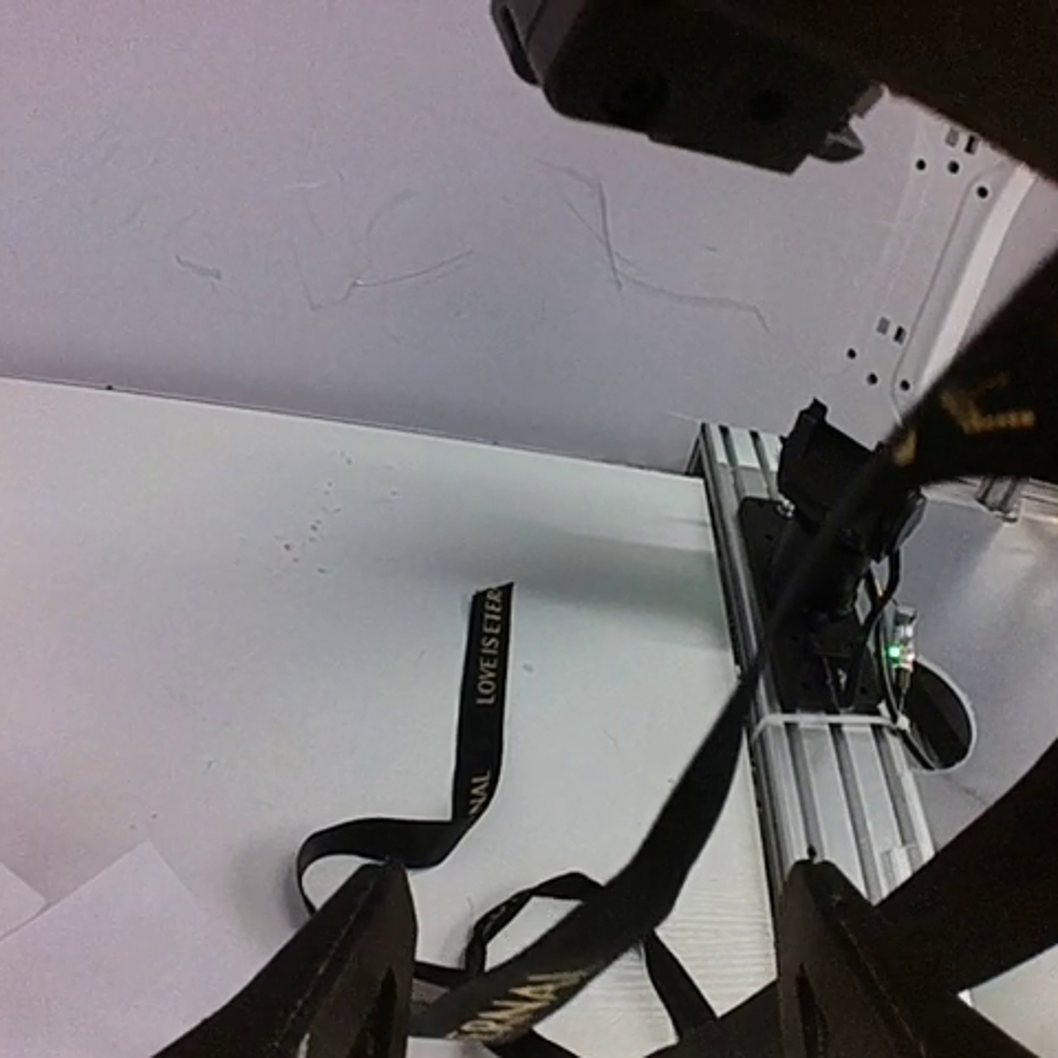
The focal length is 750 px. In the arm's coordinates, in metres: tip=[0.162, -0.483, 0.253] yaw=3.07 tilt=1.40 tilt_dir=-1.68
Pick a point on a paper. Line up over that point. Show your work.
Paper: at (122, 968)
Going straight down, the gripper lands: below the image
Offset right in the image ≈ -0.149 m
Offset up in the image ≈ 0.023 m
Image right, in the arm's axes = (cos(yaw), sin(yaw)) = (cos(3.07), sin(3.07)) = (-0.997, 0.072)
Image up, in the arm's axes = (-sin(yaw), cos(yaw)) = (-0.072, -0.997)
Move = offset right × image right + offset up × image up = -0.149 × (-0.997, 0.072) + 0.023 × (-0.072, -0.997) = (0.147, -0.034) m
New position = tip + move = (0.162, -0.483) + (0.147, -0.034) = (0.309, -0.517) m
Length of the move = √(0.147² + (-0.034)²) = 0.151 m
Lined up to begin with (within 0.02 m)? 0.151 ≥ 0.02, so no
